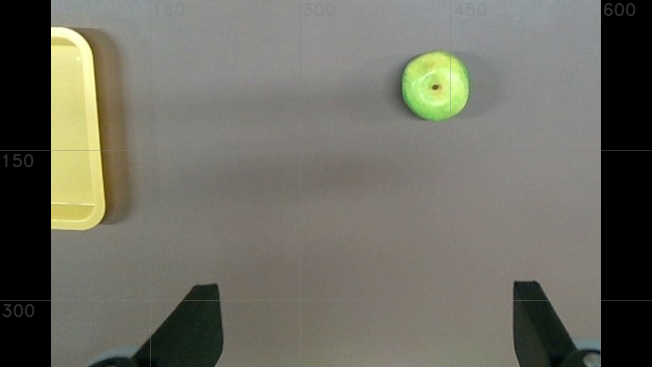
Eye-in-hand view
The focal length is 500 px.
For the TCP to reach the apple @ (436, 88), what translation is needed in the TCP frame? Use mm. Right by 55 mm, up by 39 mm and forward by 406 mm
